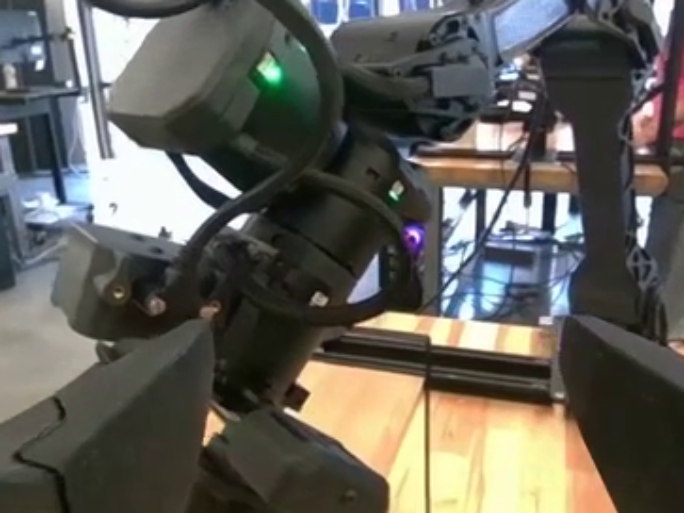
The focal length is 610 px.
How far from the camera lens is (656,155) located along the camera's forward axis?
1790mm

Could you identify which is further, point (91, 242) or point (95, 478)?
point (91, 242)

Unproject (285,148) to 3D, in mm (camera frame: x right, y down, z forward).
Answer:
(-21, -40, 224)

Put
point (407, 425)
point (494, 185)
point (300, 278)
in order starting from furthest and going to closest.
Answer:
point (494, 185) > point (407, 425) > point (300, 278)

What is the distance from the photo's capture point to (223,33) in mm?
207

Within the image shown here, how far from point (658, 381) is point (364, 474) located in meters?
0.141

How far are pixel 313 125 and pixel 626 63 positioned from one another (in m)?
0.332

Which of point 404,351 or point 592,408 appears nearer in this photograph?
point 592,408

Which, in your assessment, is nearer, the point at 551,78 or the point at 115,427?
the point at 115,427

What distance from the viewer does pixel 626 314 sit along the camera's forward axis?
59.5cm

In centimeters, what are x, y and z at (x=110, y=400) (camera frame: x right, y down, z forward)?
(-2.8, 1.7, 7.4)

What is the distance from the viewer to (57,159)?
13.279ft

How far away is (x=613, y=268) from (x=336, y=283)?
423 mm

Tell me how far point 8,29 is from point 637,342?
450.0cm

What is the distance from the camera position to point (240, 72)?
0.201 meters

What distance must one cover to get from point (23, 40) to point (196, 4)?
4.344 m

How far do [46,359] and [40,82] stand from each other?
2.301 m

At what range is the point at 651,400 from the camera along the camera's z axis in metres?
0.082

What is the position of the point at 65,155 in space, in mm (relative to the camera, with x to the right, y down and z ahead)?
(-1984, -723, 4297)

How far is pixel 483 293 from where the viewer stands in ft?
8.860

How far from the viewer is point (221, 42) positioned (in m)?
0.204

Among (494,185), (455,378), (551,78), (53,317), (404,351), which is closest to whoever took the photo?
(551,78)

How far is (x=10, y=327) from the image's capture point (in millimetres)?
2769
